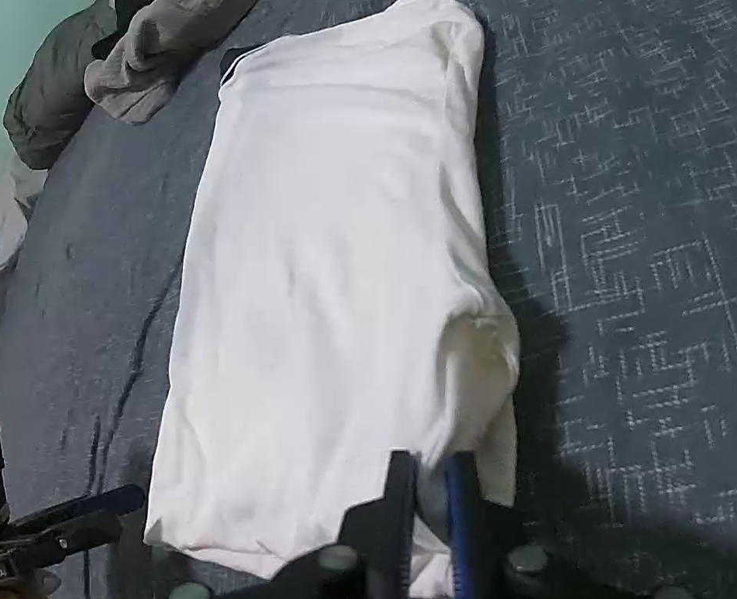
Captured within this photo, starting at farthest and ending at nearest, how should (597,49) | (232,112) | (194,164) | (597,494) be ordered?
(194,164), (232,112), (597,49), (597,494)

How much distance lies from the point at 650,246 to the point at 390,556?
0.476 ft

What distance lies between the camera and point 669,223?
15.5 centimetres

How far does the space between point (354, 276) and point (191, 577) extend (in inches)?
9.03

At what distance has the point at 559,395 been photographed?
0.161m

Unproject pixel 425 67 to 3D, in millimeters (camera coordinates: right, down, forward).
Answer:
(30, -136, 254)

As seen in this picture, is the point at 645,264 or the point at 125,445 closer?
the point at 645,264

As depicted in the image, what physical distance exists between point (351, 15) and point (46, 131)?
131.9 centimetres

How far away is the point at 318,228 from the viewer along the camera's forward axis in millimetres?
256

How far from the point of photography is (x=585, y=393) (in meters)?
0.155

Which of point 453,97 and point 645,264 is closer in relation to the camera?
point 645,264

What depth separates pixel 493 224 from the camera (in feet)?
0.693

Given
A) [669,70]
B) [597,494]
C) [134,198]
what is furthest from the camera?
[134,198]

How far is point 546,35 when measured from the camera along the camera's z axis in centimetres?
23.5

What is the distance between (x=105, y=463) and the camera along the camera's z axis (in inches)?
16.43

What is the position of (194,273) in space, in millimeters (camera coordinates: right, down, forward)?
(-121, -19, 315)

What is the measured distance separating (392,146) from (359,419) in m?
0.140

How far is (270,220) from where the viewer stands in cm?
28.5

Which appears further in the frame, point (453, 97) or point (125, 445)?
point (125, 445)

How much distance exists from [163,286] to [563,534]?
0.399 m

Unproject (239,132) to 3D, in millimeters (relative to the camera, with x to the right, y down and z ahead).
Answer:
(-104, -132, 351)

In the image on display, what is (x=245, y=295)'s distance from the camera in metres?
0.275

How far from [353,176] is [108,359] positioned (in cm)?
37.8
